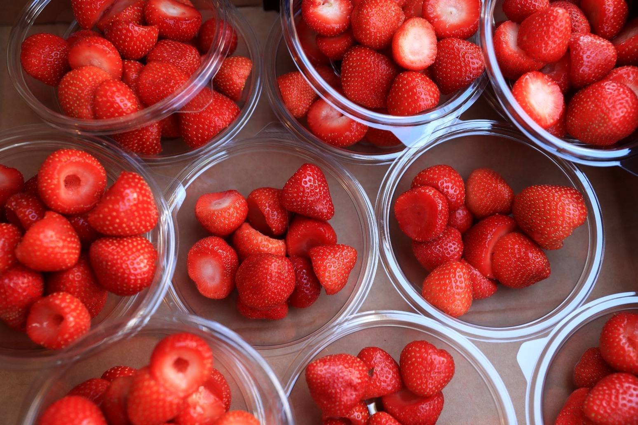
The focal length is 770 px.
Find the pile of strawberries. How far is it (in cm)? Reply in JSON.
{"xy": [482, 233], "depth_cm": 41.5}
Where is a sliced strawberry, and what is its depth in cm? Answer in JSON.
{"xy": [212, 267], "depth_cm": 40.1}
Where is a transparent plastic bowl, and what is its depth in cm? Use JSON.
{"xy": [519, 176], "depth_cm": 43.8}
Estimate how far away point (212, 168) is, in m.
0.429
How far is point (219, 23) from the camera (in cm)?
40.8
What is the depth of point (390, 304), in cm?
42.1
